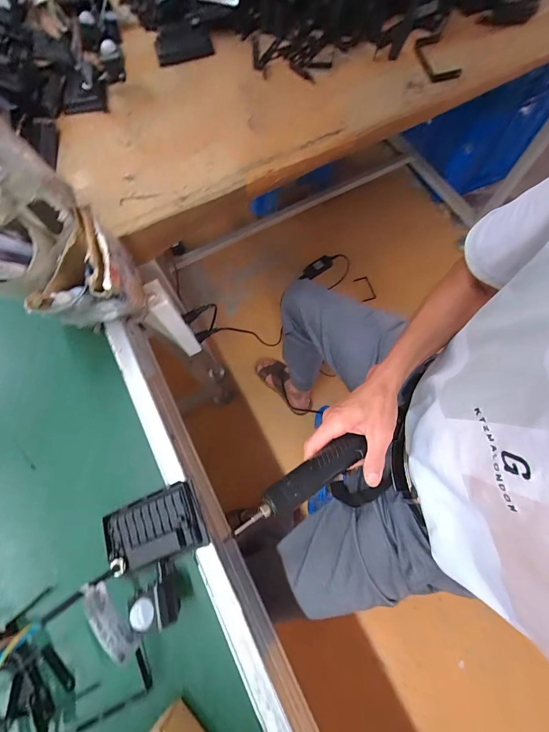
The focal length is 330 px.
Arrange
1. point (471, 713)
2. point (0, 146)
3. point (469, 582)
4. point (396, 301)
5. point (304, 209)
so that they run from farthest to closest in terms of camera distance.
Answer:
point (396, 301) → point (304, 209) → point (471, 713) → point (469, 582) → point (0, 146)

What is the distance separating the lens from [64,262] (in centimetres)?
38.1

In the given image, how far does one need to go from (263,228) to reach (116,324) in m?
1.05

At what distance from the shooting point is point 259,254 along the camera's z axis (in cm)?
146.5

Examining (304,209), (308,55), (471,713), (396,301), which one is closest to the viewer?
(308,55)

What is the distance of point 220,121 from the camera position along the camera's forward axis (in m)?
0.57

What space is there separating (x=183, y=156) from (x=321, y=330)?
0.41 m

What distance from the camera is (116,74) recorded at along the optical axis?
555 mm

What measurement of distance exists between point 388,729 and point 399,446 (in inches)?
38.12

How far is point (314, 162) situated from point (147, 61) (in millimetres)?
383

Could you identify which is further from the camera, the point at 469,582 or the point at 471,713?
the point at 471,713

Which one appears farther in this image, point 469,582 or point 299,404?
point 299,404

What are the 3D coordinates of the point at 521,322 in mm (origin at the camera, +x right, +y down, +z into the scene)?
(217, -38, 285)

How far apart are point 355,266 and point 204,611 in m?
1.67

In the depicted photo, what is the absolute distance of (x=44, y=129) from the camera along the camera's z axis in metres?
0.55

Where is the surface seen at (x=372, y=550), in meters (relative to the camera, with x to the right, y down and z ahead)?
(0.152, 0.285, 0.504)

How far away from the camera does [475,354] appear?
1.155 ft

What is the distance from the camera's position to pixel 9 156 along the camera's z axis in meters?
0.28

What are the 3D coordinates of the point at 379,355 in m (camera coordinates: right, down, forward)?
(0.205, -0.020, 0.639)

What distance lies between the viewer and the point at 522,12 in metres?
0.66

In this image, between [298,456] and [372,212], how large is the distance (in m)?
1.19

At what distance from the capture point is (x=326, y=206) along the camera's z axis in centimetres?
141.3
